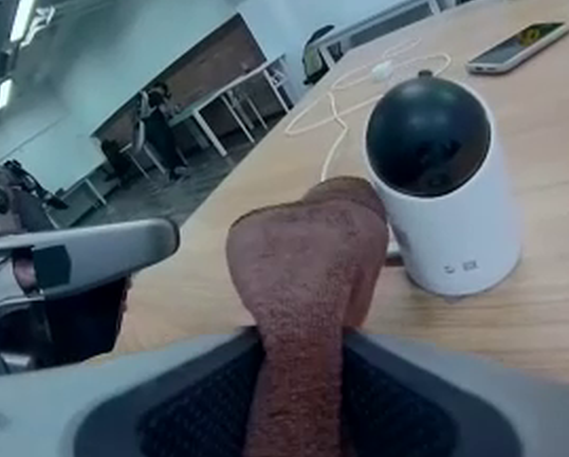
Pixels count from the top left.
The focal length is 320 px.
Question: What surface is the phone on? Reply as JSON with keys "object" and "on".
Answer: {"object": "phone", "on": "wooden table"}

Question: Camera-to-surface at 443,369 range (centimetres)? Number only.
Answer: 7

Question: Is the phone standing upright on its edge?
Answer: No, it's lying flat.

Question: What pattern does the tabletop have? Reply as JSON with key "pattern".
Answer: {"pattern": "wood grain"}

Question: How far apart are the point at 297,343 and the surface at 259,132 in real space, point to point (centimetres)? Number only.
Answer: 390

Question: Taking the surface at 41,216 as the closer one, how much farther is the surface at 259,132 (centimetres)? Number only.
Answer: 84

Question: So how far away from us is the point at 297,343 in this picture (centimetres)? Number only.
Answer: 9

